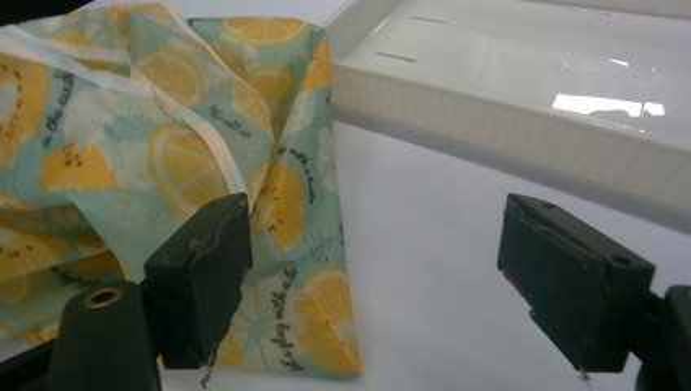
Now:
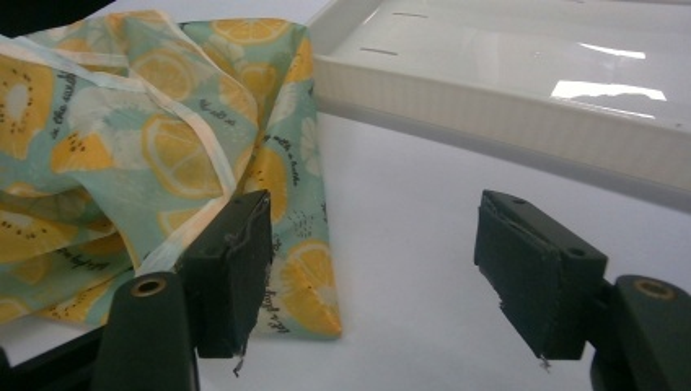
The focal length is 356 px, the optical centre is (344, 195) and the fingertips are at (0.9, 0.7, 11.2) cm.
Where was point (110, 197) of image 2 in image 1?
[109, 222]
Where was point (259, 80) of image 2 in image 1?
[273, 85]
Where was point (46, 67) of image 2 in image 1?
[40, 65]
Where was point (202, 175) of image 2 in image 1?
[214, 194]
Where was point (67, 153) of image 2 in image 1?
[61, 168]
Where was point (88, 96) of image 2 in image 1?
[88, 101]
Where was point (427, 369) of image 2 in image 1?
out of view
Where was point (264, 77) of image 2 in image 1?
[278, 81]
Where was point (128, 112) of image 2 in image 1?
[133, 121]
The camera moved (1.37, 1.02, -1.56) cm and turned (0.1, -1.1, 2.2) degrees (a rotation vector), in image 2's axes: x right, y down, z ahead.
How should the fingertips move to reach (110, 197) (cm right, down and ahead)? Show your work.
Same point in image 1: (109, 222)
Lens distortion: small
Corrected for the turn = (109, 222) rotated by (-0.1, 1.1, -2.2) degrees = (120, 231)
Parallax in y = 231 - 197 = 34 px
Pixels from centre = 231 - 195 = 36 px
Depth = (focal length * move down - pixels from centre * move ahead) / parallax = (356 * 1.02 - 36 * (-1.56)) / 34 = (363.12 - (-56.16)) / 34 = 419.28 / 34 = 12.3 cm
Right of the camera = (x - centre x) * depth / focal length = (110 - 344) * 12.3 / 356 = -8.1 cm
Down from the camera = (y - centre y) * depth / focal length = (197 - 195) * 12.3 / 356 = 0.1 cm
From the fingertips = (right, down, depth) - fingertips = (-8.1, 0.1, 12.3) - (0.9, 0.7, 11.2) = (-9.0, -0.6, 1.1) cm
Is that point where the fingertips would close? no
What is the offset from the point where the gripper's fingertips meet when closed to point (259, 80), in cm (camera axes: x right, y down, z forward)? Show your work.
Same point in image 1: (273, 85)
Lens distortion: small
Corrected for the turn = (273, 85) rotated by (-0.1, 1.1, -2.2) degrees = (276, 89)
Parallax in x = 276 - 259 = 17 px
Pixels from centre = 276 - 344 = -68 px
Depth = (focal length * move right - pixels from centre * move ahead) / parallax = (356 * 1.37 - (-68) * (-1.56)) / 17 = (487.72 - 106.08) / 17 = 381.64 / 17 = 22.4 cm
Right of the camera = (x - centre x) * depth / focal length = (259 - 344) * 22.4 / 356 = -5.3 cm
Down from the camera = (y - centre y) * depth / focal length = (80 - 195) * 22.4 / 356 = -7.2 cm
From the fingertips = (right, down, depth) - fingertips = (-5.3, -7.2, 22.4) - (0.9, 0.7, 11.2) = (-6.2, -7.9, 11.2) cm
Is that point where the fingertips would close? no
